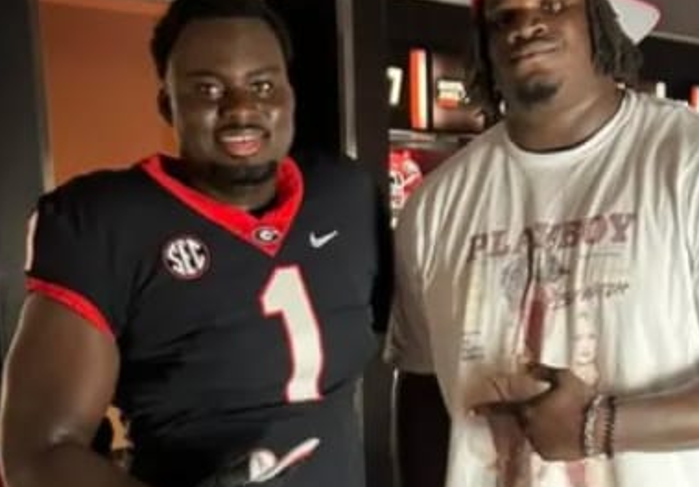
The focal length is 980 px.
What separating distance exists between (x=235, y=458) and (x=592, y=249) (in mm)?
521

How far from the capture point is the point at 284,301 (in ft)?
4.26

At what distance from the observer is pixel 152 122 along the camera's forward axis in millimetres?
4935

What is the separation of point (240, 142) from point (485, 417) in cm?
50

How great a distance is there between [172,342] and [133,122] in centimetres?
378

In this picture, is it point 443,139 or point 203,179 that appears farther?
point 443,139

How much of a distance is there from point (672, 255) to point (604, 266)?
9cm

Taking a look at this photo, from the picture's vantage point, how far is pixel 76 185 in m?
1.29

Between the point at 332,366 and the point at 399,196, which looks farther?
the point at 399,196

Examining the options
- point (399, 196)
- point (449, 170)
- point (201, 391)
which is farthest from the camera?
point (399, 196)

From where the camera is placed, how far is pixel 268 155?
1.35m

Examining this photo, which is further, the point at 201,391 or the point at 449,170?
the point at 449,170

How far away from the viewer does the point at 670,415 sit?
3.74 feet

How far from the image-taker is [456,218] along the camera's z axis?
1.40 meters

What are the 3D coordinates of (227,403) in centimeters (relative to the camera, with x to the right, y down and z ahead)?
(-15, 20, 125)

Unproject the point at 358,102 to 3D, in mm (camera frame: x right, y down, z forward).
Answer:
(38, -565, 3959)

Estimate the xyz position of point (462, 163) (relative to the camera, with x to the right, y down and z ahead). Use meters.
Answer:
(0.17, -0.12, 1.45)

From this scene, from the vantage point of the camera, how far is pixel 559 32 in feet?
4.47

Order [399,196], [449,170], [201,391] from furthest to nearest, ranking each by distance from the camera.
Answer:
[399,196]
[449,170]
[201,391]

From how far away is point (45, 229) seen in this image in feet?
4.07

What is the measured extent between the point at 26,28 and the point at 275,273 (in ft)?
7.05

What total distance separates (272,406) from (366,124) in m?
2.81

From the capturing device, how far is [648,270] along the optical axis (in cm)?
122
